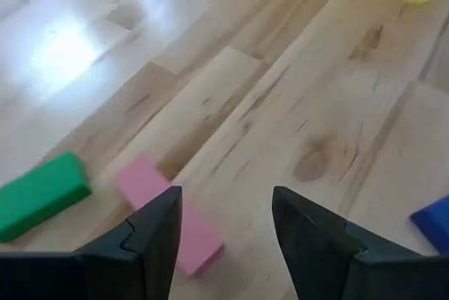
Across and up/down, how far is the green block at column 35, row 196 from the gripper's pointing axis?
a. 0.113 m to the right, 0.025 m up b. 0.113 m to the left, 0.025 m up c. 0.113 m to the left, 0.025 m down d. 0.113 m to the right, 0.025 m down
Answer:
c
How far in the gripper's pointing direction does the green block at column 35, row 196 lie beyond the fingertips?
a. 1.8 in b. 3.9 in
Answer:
a
